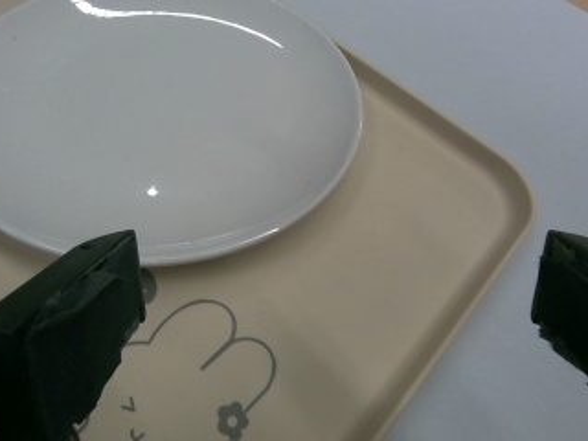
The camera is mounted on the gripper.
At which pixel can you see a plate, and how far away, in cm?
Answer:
column 144, row 118, 21 centimeters
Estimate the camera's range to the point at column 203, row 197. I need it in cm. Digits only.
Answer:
19
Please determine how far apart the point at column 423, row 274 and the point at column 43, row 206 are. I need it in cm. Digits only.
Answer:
18
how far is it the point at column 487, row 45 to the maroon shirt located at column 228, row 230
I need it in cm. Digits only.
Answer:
not found
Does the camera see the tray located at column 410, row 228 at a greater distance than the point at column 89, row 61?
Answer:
nope
